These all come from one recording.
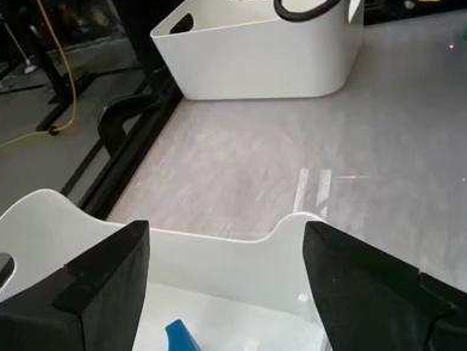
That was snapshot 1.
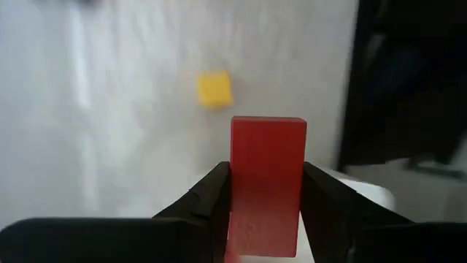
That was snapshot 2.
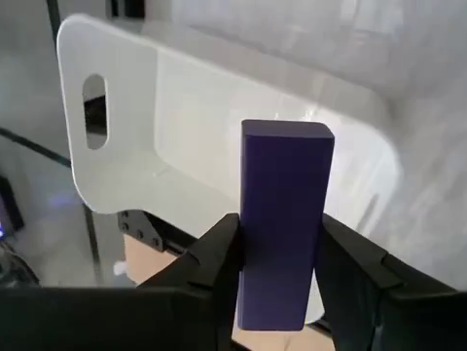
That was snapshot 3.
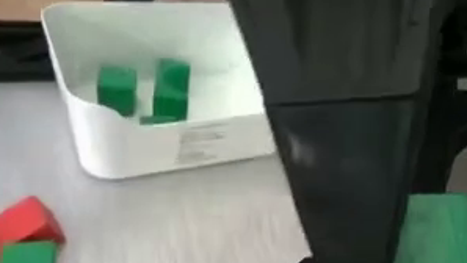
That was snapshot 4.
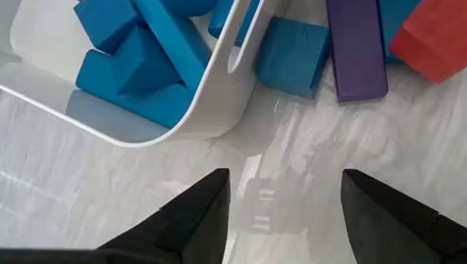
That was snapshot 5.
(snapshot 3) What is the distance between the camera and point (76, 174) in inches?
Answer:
9.3
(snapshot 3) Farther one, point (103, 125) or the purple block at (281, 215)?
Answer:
point (103, 125)
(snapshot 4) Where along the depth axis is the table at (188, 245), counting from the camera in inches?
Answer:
15.3
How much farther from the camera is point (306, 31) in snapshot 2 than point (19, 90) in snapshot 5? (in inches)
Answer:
5.0
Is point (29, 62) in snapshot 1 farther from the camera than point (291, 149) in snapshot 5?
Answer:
Yep
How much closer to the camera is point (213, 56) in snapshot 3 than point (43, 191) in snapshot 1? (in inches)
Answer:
2.6
